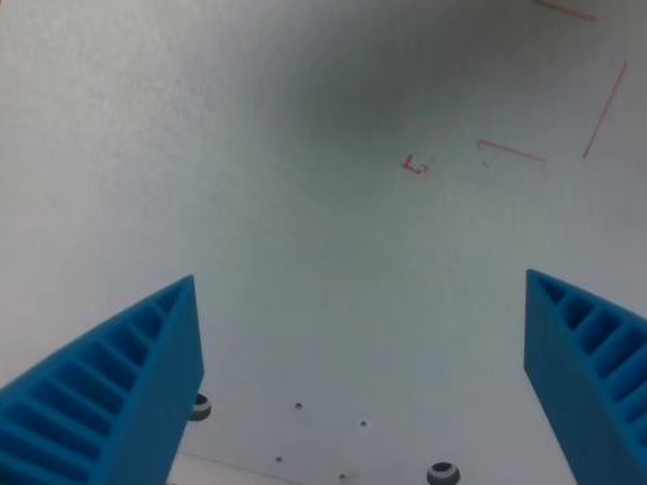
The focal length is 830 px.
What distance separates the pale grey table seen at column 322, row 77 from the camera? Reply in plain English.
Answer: From where the picture was taken, the pale grey table seen at column 322, row 77 is about 0.358 m away.
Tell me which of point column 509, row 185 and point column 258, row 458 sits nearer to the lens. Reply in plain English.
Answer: From the camera's viewpoint, the closer of point column 509, row 185 and point column 258, row 458 is point column 509, row 185.
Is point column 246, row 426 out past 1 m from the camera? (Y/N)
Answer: N
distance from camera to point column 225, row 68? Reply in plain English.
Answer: Point column 225, row 68 sits 0.359 m from the camera.
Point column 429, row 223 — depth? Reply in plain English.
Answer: In camera coordinates, point column 429, row 223 has a depth of 0.384 m.
